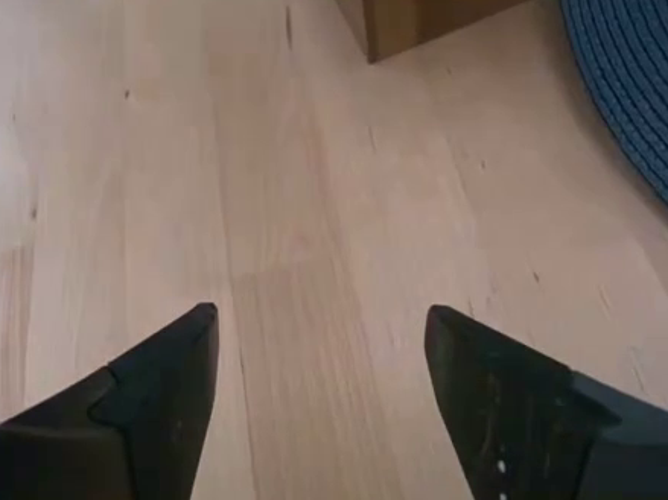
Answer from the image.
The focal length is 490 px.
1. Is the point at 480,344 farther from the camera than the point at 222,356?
No
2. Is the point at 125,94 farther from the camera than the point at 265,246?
Yes
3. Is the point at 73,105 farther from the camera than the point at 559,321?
Yes
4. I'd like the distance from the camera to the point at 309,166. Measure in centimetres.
20.8cm
